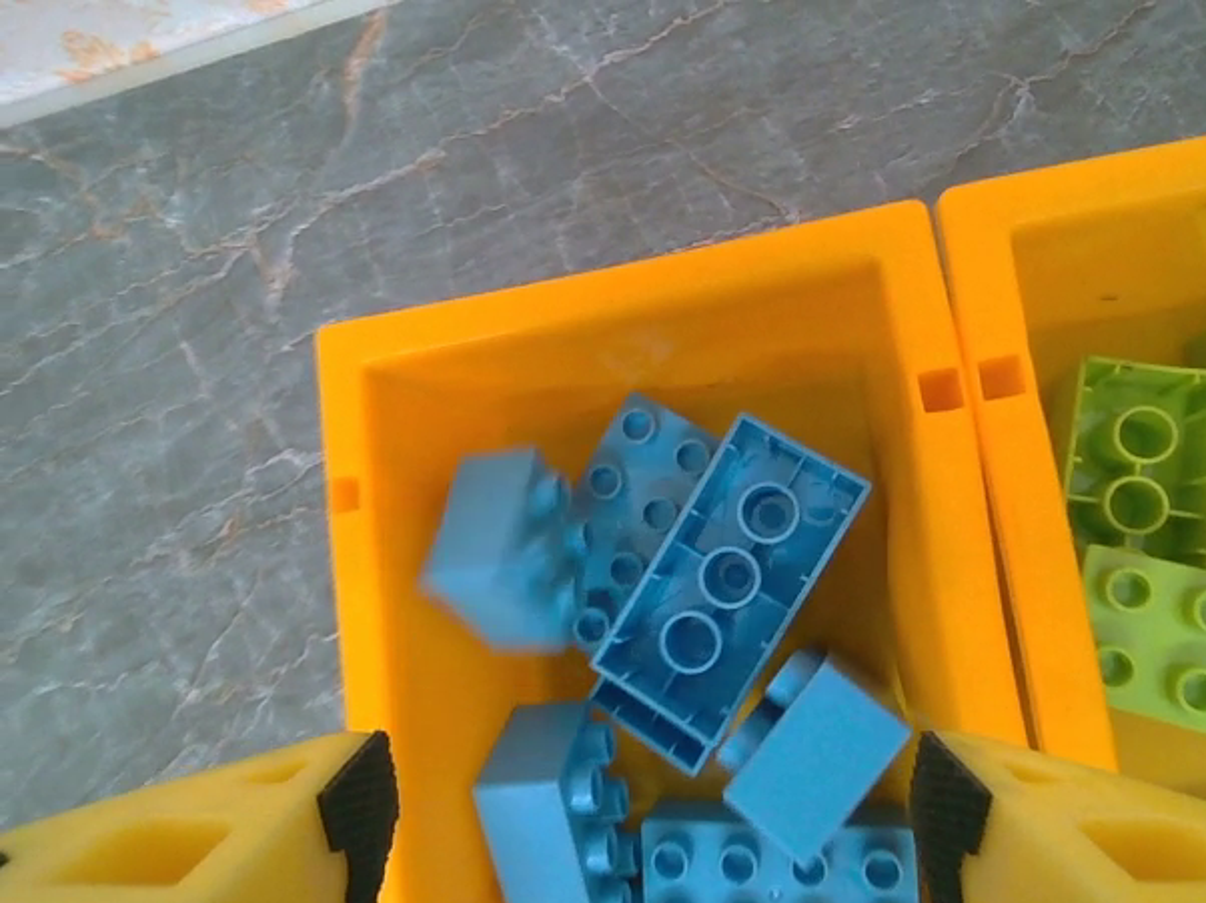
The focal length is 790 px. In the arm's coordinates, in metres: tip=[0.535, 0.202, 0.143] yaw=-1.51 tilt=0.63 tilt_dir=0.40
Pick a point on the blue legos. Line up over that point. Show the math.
Blue legos: at (732, 581)
Going straight down, the gripper lands at: (736, 688)
Gap right in the picture ≈ 0.000 m
Gap up in the picture ≈ 0.022 m
Picture right, in the arm's axes = (cos(yaw), sin(yaw)) = (cos(-1.51), sin(-1.51)) = (0.061, -0.998)
Picture up, in the arm's axes = (-sin(yaw), cos(yaw)) = (0.998, 0.061)
Move = gap right * picture right + gap up * picture up = 0.000 * (0.061, -0.998) + 0.022 * (0.998, 0.061) = (0.022, 0.001) m
Goal = tip + move = (0.535, 0.202) + (0.022, 0.001) = (0.557, 0.203) m
Distance to move = sqrt(0.022^2 + 0.001^2) = 0.022 m
Already lined up (within 0.02 m)? 0.022 >= 0.02, so no
